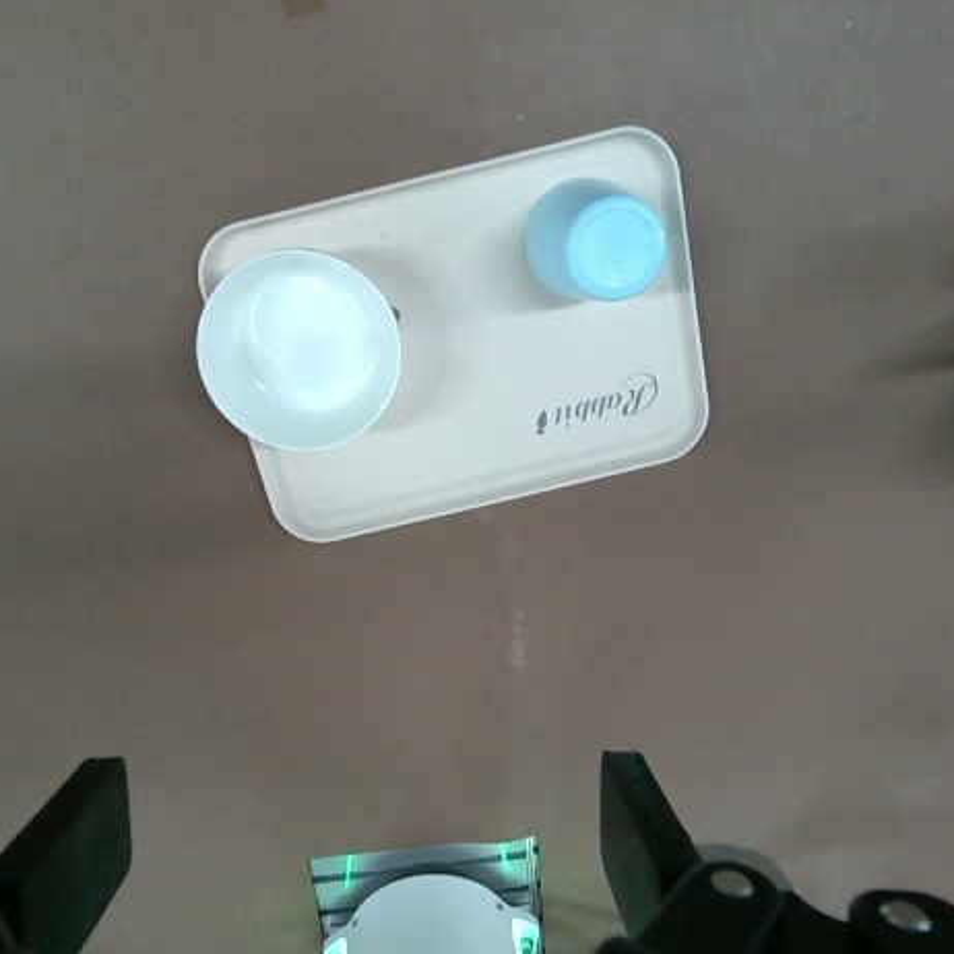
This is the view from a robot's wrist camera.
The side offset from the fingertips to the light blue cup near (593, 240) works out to 10.2 cm right.
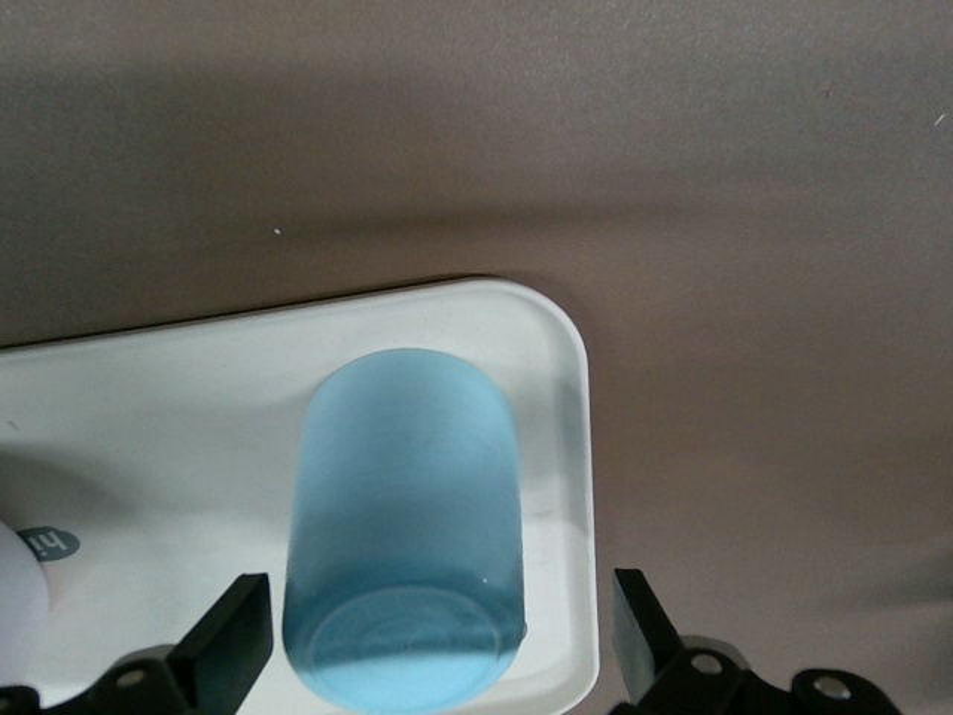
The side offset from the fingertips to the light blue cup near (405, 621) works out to 0.6 cm left.
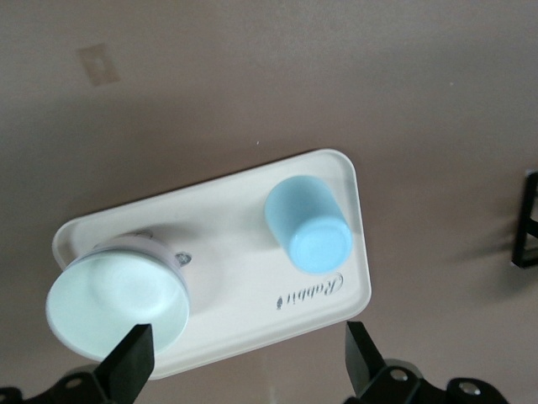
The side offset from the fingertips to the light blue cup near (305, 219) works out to 3.7 cm right.
